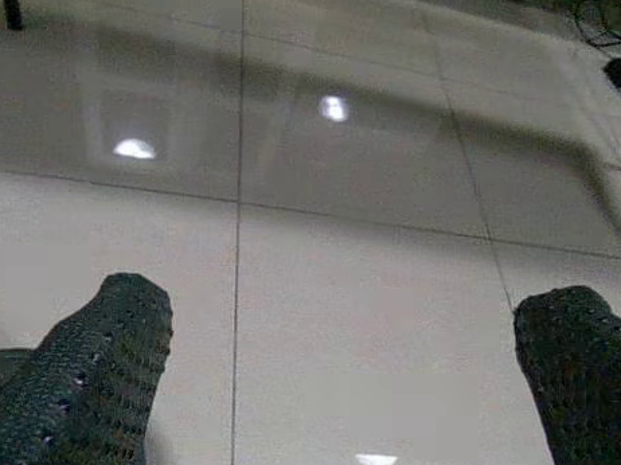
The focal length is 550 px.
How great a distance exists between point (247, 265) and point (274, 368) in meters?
0.192

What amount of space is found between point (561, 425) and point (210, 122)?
107.9 centimetres

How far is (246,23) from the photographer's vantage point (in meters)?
1.333

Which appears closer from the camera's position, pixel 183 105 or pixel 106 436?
pixel 106 436

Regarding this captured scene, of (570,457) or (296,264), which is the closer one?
(570,457)

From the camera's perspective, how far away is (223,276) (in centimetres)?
90.8

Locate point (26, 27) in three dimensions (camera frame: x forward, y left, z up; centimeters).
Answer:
(112.0, 58.7, 42.3)

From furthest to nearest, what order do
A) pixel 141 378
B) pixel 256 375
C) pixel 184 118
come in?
pixel 184 118 → pixel 256 375 → pixel 141 378

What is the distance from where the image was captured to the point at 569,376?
0.270ft

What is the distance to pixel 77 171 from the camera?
0.953 meters

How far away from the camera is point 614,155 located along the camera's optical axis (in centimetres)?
143.8

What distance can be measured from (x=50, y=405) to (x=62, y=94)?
3.655 ft

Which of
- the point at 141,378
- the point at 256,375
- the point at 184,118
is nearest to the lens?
the point at 141,378

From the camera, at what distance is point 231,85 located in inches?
46.73

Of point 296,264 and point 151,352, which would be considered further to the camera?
point 296,264

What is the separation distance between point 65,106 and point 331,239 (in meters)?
0.566

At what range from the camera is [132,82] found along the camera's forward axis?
1.112m

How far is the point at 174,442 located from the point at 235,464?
3.61 inches

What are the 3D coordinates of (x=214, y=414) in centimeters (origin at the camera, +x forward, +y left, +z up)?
(77.0, 14.0, -26.6)

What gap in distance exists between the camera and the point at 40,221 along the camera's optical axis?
880mm

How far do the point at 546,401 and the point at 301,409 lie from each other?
764 millimetres

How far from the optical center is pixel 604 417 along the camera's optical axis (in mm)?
73

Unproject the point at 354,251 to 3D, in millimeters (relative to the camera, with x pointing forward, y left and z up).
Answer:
(1013, -82, -37)
